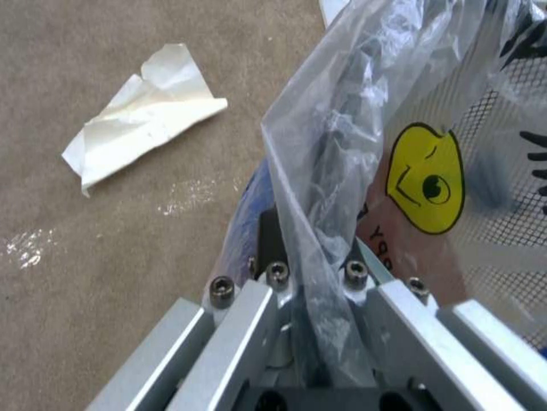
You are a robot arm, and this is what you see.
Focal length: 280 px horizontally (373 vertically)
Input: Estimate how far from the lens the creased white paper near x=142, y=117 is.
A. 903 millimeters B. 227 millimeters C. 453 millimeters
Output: C. 453 millimeters
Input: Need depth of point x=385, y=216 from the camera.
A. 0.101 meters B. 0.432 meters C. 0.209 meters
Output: C. 0.209 meters
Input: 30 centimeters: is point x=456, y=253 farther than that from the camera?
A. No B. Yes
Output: A. No
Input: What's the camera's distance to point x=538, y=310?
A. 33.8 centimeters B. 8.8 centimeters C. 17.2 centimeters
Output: C. 17.2 centimeters
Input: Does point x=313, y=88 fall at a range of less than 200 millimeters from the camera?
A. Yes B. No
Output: A. Yes
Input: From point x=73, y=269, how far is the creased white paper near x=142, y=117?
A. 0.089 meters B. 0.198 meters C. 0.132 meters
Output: B. 0.198 meters
